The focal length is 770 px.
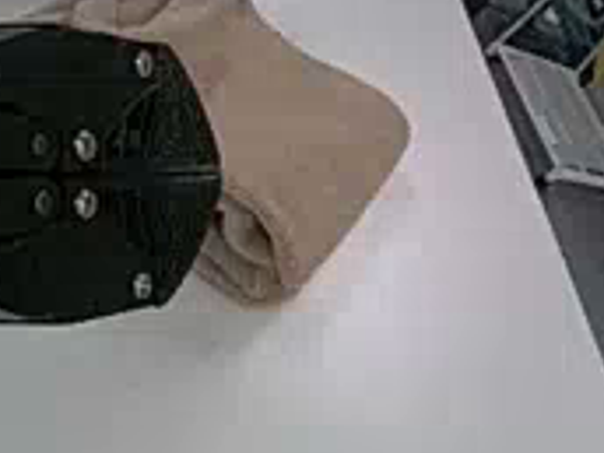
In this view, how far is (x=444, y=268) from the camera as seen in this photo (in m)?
0.500

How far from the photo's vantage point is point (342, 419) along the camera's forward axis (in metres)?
0.398

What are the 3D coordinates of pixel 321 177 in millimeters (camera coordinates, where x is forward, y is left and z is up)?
(429, -12, 27)

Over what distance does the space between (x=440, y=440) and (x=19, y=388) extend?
0.206m

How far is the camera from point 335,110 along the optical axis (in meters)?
0.472

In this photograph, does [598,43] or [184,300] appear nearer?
[184,300]

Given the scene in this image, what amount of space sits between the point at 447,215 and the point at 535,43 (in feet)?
7.718

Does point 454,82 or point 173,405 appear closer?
point 173,405

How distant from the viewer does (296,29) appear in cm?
58.3

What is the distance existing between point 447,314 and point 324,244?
0.107 m

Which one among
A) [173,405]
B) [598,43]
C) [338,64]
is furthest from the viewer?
[598,43]

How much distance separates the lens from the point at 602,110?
2491 mm

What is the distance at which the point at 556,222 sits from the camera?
84.04 inches

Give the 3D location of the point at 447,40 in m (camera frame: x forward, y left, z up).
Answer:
(0.680, -0.132, 0.170)

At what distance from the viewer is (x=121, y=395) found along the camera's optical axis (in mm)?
357

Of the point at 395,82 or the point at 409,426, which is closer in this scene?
the point at 409,426

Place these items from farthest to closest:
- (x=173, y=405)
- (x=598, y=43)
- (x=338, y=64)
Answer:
(x=598, y=43)
(x=338, y=64)
(x=173, y=405)

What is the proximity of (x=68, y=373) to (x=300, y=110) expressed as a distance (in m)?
0.191

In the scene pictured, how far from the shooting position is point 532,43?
263.9 cm

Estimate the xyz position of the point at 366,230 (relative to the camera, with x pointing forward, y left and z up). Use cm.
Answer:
(49.0, -4.2, -0.2)

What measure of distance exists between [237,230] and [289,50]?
14.5cm

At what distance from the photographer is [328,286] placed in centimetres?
44.6

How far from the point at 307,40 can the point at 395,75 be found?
0.077 meters
